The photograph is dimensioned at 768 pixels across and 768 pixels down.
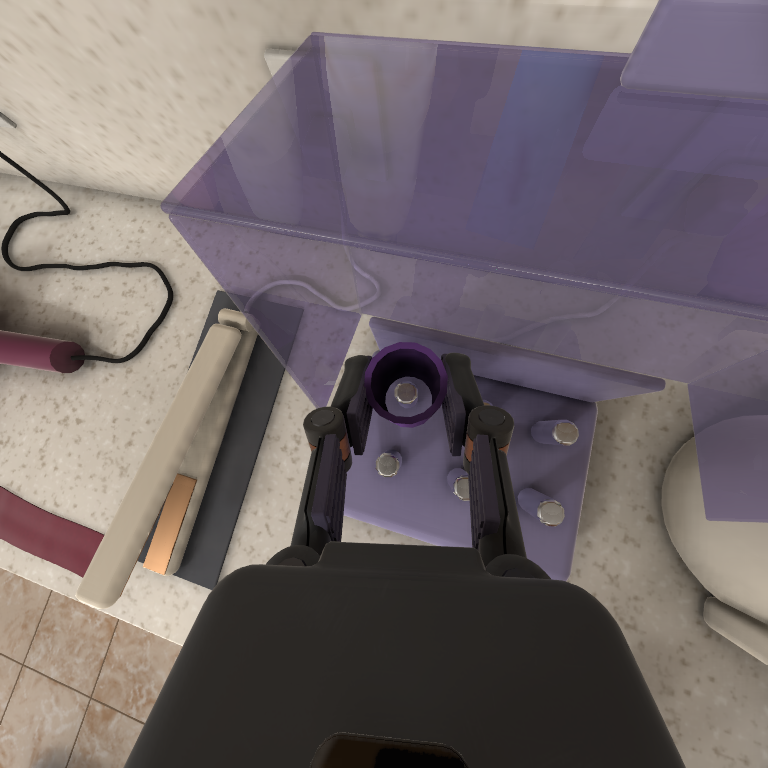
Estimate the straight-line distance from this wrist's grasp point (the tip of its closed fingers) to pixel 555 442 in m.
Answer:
0.13

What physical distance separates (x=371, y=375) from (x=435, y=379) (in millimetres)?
34

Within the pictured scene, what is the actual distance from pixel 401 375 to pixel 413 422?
63mm

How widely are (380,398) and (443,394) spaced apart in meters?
0.04

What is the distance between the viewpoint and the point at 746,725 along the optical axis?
22.5 centimetres

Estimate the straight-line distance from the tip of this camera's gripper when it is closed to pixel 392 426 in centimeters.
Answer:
11.6

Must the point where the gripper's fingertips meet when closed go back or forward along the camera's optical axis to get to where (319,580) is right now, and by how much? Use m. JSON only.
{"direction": "back", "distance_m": 0.085}

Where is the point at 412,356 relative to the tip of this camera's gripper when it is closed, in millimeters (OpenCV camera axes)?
(3, -17, 1)

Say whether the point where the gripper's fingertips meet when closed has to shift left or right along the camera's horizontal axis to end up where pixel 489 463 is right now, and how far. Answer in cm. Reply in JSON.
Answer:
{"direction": "right", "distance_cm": 2.0}

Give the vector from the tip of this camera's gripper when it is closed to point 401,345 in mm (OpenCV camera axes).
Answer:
(-3, -20, -10)

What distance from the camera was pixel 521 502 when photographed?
0.715 ft

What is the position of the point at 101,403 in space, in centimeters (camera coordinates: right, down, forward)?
(-32.7, 2.3, 33.2)

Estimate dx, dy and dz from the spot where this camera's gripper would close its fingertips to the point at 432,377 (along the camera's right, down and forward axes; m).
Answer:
(0.014, -0.007, 0.012)

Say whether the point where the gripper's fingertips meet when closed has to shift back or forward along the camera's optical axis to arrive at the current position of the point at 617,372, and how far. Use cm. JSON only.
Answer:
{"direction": "forward", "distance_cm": 3.2}

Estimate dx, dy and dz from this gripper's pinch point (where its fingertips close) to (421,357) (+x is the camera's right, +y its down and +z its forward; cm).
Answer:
(0.6, -1.6, -0.4)

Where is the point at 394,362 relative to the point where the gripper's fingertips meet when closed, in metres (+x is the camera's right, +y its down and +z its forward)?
(-0.005, -0.014, 0.008)

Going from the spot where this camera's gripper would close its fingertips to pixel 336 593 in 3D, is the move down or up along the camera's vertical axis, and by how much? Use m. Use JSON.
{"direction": "down", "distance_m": 0.032}

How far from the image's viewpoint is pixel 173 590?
289 millimetres

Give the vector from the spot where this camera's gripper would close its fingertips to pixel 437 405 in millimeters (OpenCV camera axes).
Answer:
(12, 5, -17)

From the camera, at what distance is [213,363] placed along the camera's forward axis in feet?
0.89
